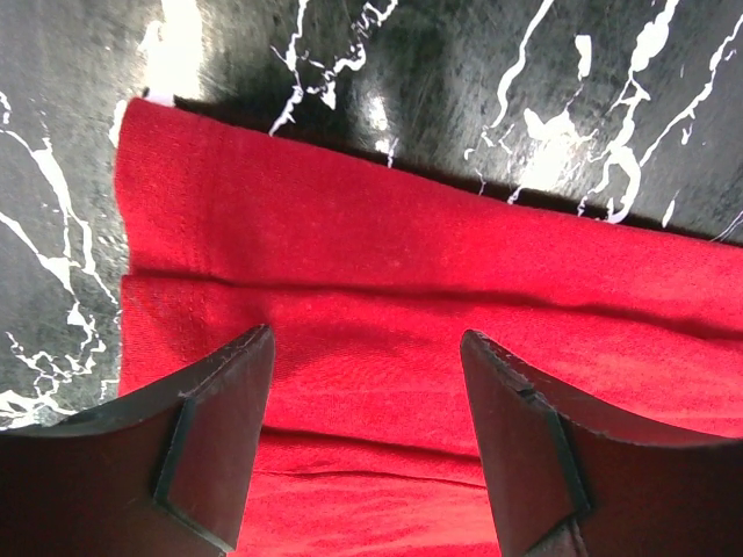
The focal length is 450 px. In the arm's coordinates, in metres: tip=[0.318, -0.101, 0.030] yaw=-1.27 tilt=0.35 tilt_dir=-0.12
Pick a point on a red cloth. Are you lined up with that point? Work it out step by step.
Red cloth: pixel (369, 263)
Where the gripper would land: (365, 331)
Offset right in the image ≈ 0.001 m
Offset up in the image ≈ 0.025 m
Image right, in the arm's axes = (cos(yaw), sin(yaw)) = (cos(-1.27), sin(-1.27)) = (0.296, -0.955)
Image up, in the arm's axes = (-sin(yaw), cos(yaw)) = (0.955, 0.296)
Move = offset right × image right + offset up × image up = 0.001 × (0.296, -0.955) + 0.025 × (0.955, 0.296) = (0.024, 0.006) m
Target = tip + move = (0.318, -0.101) + (0.024, 0.006) = (0.342, -0.095) m
Length of the move = √(0.024² + 0.006²) = 0.025 m
Lined up (within 0.02 m)? 0.025 ≥ 0.02, so no
